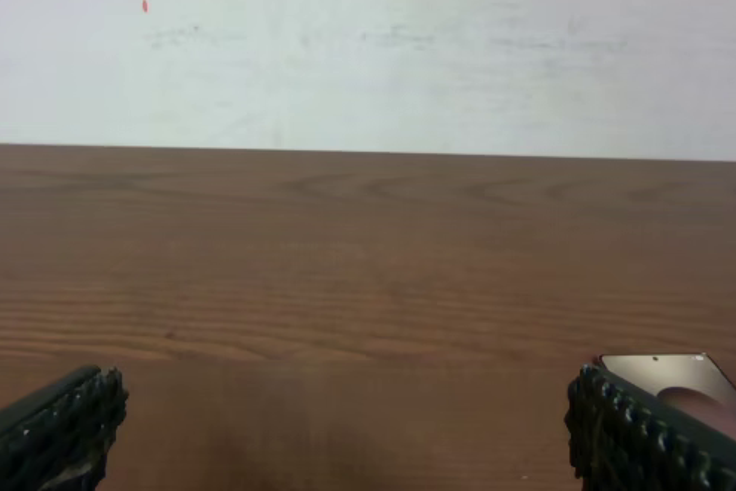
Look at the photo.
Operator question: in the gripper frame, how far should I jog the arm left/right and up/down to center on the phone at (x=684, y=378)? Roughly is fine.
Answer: 22 cm right, 15 cm down.
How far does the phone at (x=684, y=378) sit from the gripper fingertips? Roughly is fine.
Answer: ~31 cm.
